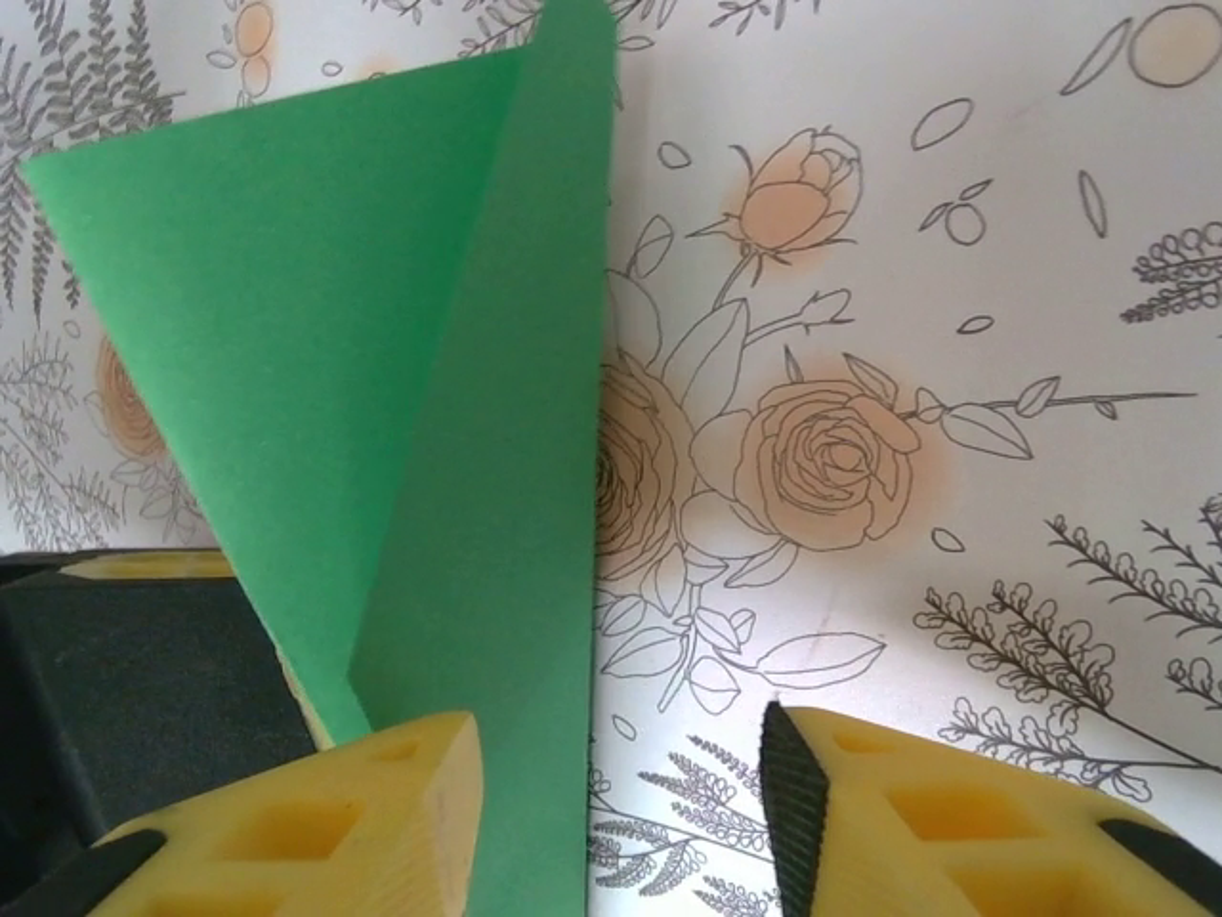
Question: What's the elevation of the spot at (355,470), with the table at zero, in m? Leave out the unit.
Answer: 0.045

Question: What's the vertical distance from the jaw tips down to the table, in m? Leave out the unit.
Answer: 0.035

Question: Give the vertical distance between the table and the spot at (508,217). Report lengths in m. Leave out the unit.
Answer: 0.033

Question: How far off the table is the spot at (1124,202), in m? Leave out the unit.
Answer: 0.000

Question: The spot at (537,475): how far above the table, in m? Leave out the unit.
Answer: 0.025

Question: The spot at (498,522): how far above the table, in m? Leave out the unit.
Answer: 0.031

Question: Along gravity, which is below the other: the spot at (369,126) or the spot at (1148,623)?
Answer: spot at (1148,623)

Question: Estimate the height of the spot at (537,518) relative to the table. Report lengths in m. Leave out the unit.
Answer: 0.024

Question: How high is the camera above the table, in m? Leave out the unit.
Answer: 0.112

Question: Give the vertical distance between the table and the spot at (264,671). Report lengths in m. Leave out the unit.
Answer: 0.045

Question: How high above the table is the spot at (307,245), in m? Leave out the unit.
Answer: 0.050

